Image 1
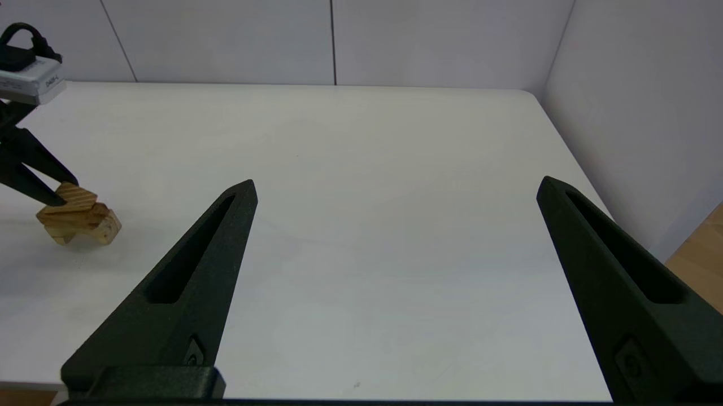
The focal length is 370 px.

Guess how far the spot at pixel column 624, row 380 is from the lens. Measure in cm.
8.1

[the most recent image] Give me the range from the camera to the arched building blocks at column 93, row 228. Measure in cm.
40.5

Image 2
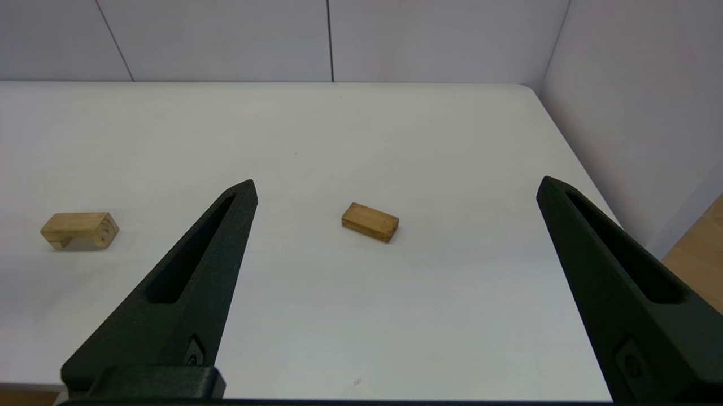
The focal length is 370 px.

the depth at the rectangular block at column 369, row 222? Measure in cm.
43.5

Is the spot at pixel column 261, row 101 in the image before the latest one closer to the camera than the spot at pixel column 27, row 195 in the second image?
no

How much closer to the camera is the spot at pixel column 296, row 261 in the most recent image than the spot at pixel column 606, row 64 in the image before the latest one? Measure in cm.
15.1

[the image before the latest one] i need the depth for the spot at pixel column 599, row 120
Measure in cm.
57.2

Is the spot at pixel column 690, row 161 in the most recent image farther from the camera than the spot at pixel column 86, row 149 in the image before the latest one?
no

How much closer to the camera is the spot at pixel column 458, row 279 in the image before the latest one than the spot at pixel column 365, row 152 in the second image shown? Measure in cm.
17.9

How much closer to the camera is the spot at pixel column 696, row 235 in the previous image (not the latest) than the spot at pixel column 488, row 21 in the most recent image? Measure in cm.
21.2

